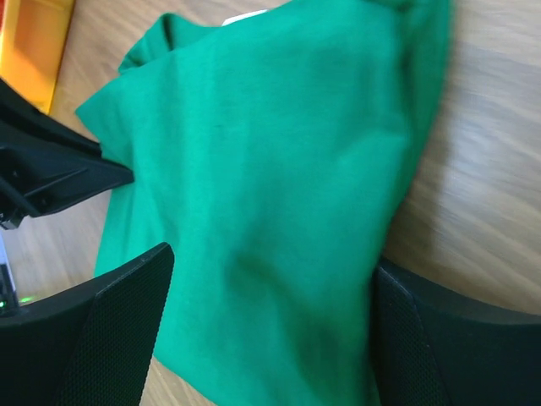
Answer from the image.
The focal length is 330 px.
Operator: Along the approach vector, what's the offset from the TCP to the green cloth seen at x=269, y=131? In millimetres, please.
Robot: The green cloth seen at x=269, y=131 is 40 mm ahead.
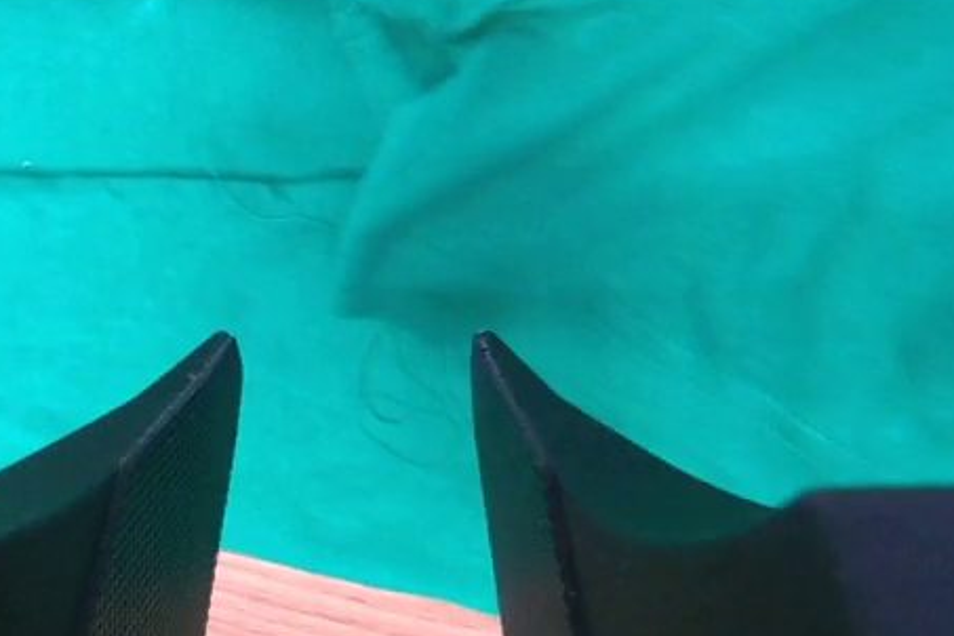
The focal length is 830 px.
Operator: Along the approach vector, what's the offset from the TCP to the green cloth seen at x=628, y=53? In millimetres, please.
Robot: The green cloth seen at x=628, y=53 is 46 mm ahead.
